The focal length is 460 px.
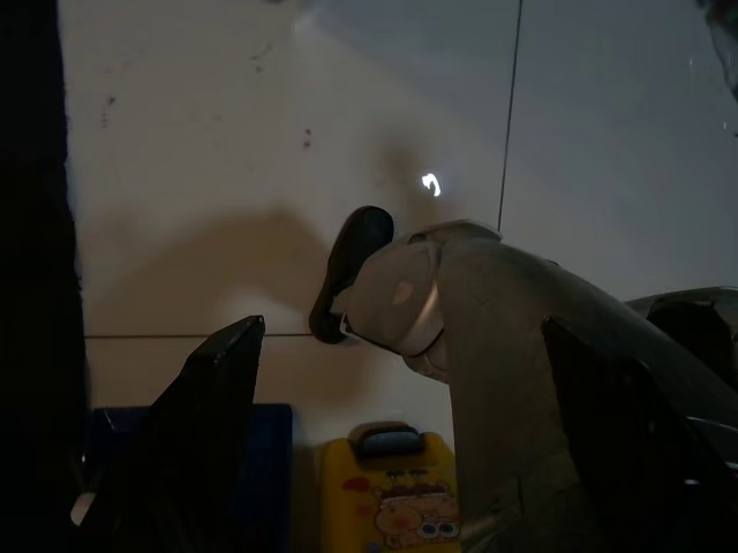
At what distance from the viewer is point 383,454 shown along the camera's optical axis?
55.1 centimetres

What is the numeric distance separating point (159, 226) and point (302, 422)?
0.963 ft

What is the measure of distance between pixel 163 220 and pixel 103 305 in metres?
0.12

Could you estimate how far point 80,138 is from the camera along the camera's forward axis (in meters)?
0.50

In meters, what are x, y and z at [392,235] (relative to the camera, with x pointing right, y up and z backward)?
(0.028, 0.052, -0.578)

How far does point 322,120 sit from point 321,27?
10.6 cm

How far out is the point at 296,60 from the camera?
54.0cm

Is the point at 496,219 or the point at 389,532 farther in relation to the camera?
the point at 496,219

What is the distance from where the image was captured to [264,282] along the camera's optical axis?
0.57 m

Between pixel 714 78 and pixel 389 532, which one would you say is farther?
pixel 714 78

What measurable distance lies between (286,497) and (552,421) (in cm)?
53.1

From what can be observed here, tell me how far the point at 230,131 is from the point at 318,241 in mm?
164

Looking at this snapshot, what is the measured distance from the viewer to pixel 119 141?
0.51 meters

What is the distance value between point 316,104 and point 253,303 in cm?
25.3

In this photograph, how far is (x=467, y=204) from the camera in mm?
609

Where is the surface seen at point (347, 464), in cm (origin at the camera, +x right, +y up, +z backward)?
(-2.6, -21.7, -53.3)

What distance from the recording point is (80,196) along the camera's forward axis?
511mm

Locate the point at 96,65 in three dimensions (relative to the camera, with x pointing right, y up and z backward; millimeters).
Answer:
(-297, 230, -496)

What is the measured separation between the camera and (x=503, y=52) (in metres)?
0.58

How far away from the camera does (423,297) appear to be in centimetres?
24.3
